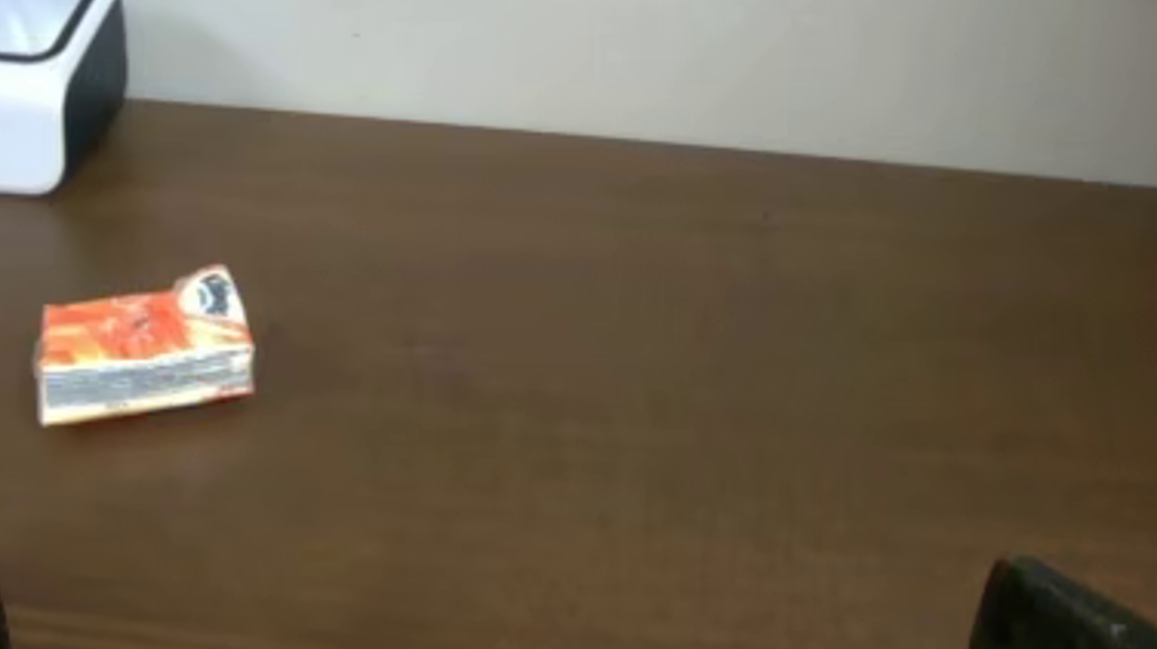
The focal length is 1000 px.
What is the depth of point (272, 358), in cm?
40.6
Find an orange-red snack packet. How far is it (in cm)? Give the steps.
Pixel: (146, 352)
Edge pixels: (38, 364), (247, 327)
Apparent span = √((247 − 38)² + (364 − 327)²) = 212 px
Real span ≈ 7.2 cm
Depth = focal length × real span / apparent span = 1000 × 7.2 / 212 = 34.0 cm
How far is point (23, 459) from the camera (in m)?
0.346
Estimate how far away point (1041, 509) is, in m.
0.364
